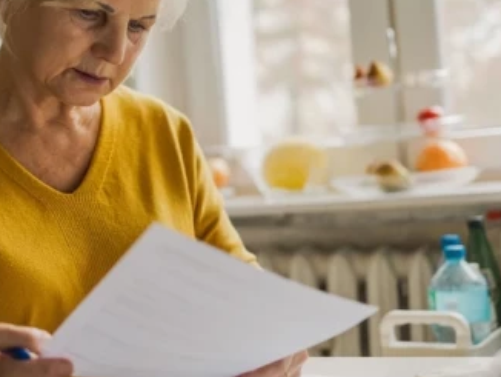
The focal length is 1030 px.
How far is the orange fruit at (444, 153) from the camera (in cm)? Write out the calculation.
Edge pixels: (414, 165), (467, 159)
Actual span ≈ 10.2 cm
Span in pixels = sqrt((467 - 414)^2 + (165 - 159)^2) = 53 px
Distance from the camera = focal length * actual span / span in pixels = 1030 * 10.2 / 53 = 198.2 cm
